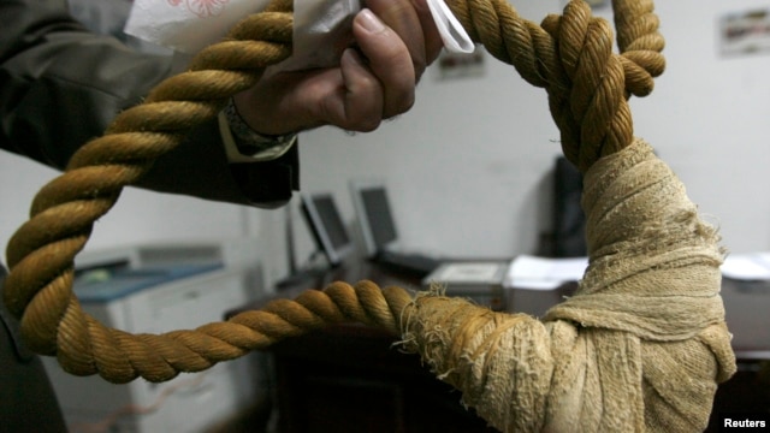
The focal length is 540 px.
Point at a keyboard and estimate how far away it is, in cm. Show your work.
Position in the image: (408, 262)
Edges: (374, 257), (440, 264)
Apparent size = sqrt((440 - 374)^2 + (264 - 257)^2) = 66 px
Real size: about 23.5 cm
Depth = focal length * real size / apparent size = 540 * 23.5 / 66 = 192.3 cm
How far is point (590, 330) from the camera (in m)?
0.632
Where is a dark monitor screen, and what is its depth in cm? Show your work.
Position in the image: (326, 226)
Edges: (312, 195), (341, 261)
Apparent size = sqrt((341 - 312)^2 + (261 - 195)^2) = 72 px
Real size: about 27.7 cm
Depth = focal length * real size / apparent size = 540 * 27.7 / 72 = 207.8 cm
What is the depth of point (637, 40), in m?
0.668
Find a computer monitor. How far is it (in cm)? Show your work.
Position in the image: (373, 215)
Edges: (365, 181), (381, 250)
Apparent size = sqrt((381 - 365)^2 + (250 - 181)^2) = 71 px
Real size: about 29.0 cm
Depth = focal length * real size / apparent size = 540 * 29.0 / 71 = 220.6 cm
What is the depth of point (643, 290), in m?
0.633
